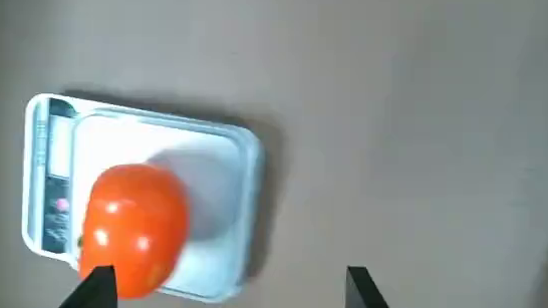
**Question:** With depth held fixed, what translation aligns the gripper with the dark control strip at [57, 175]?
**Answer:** left: 6.3 inches and up: 0.0 inches

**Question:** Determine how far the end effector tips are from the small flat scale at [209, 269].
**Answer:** 6.4 inches

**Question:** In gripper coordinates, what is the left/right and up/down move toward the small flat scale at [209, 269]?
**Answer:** left: 1.1 inches and down: 2.8 inches

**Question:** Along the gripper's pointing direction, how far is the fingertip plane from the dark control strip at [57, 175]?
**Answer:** 6.8 inches

